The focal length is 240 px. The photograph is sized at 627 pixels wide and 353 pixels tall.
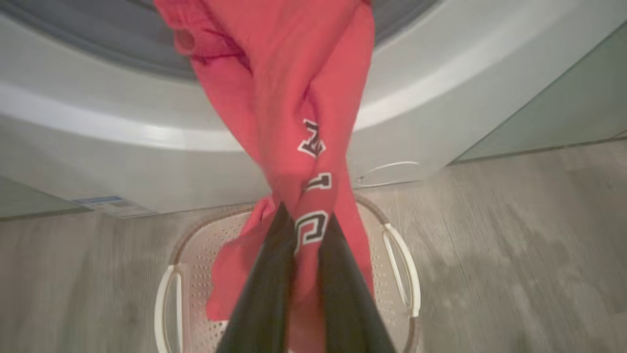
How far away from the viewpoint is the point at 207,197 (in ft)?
1.249

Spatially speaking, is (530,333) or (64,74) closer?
(64,74)

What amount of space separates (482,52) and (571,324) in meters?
0.699

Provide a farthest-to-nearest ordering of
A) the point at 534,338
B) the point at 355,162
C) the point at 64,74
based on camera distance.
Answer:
1. the point at 534,338
2. the point at 355,162
3. the point at 64,74

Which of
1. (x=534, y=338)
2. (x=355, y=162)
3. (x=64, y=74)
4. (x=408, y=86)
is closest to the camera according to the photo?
(x=64, y=74)

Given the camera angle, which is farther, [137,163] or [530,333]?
[530,333]

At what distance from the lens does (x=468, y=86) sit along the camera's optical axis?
0.804 feet

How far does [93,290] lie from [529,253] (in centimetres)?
95.0

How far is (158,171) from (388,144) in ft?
0.960

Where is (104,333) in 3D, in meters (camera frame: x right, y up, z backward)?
(-0.365, -0.257, -0.394)

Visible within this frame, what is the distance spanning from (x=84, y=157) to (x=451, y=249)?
25.87 inches

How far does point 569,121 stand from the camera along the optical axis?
1.490ft

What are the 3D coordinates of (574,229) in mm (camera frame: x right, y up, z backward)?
(716, -120, -622)

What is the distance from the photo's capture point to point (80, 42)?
16.3cm

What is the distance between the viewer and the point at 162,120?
0.227 metres

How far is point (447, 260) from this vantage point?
538 millimetres

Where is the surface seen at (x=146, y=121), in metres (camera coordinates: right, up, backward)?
(-0.159, 0.062, -0.223)

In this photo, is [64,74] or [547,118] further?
[547,118]

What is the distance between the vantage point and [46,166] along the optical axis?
0.722 ft

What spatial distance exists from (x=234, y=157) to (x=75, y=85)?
0.153 metres

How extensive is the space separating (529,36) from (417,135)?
5.92 inches

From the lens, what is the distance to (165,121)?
0.229m

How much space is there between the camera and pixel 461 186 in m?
0.628
